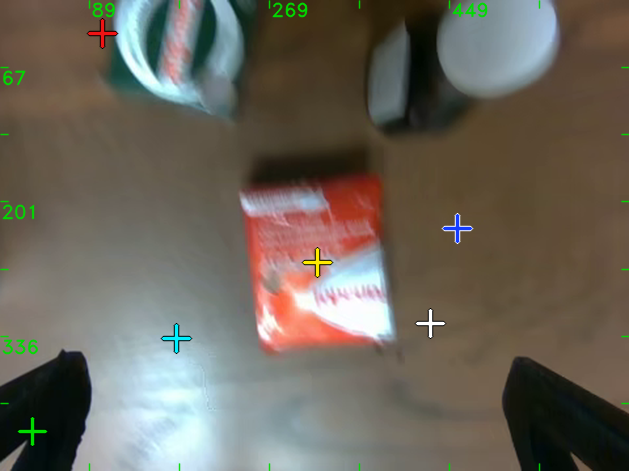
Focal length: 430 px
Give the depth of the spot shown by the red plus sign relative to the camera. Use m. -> The range from the camera to the spot shown by the red plus sign is 0.212 metres.
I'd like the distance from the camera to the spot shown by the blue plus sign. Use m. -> The spot shown by the blue plus sign lies at roughly 0.253 metres from the camera.
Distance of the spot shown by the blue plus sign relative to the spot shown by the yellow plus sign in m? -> The direct distance between the spot shown by the yellow plus sign and the spot shown by the blue plus sign works out to 0.094 metres.
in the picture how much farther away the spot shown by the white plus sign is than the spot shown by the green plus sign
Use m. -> Measured from the camera, the spot shown by the white plus sign sits behind the spot shown by the green plus sign by 0.188 metres.
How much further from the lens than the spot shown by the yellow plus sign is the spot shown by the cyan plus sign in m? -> Seen from the camera, the spot shown by the cyan plus sign lies further off than the spot shown by the yellow plus sign by about 0.033 metres.
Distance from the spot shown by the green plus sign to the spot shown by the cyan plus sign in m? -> Measured point to point, the spot shown by the cyan plus sign and the spot shown by the green plus sign are 0.174 metres apart.
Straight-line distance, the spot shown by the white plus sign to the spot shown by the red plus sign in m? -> As the crow flies, the spot shown by the white plus sign to the spot shown by the red plus sign is 0.244 metres.
